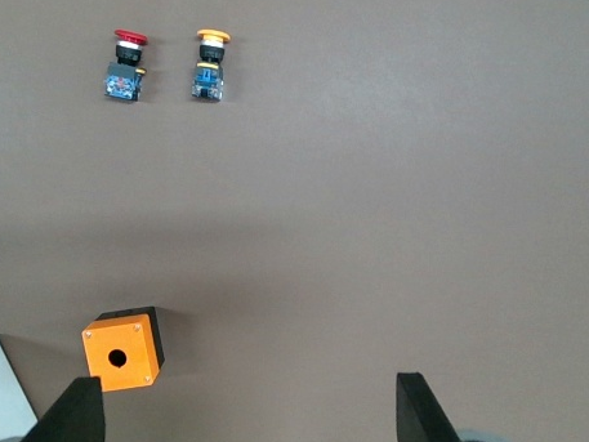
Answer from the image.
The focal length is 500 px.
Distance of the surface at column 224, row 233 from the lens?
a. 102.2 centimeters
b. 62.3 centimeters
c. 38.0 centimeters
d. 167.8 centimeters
b. 62.3 centimeters
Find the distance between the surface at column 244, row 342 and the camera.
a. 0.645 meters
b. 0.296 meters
a. 0.645 meters
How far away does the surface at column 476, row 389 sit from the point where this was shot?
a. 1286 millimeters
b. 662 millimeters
b. 662 millimeters
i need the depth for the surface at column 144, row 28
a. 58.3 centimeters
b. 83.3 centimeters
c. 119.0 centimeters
a. 58.3 centimeters
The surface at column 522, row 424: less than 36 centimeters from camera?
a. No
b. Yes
a. No
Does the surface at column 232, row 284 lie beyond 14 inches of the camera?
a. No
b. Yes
b. Yes
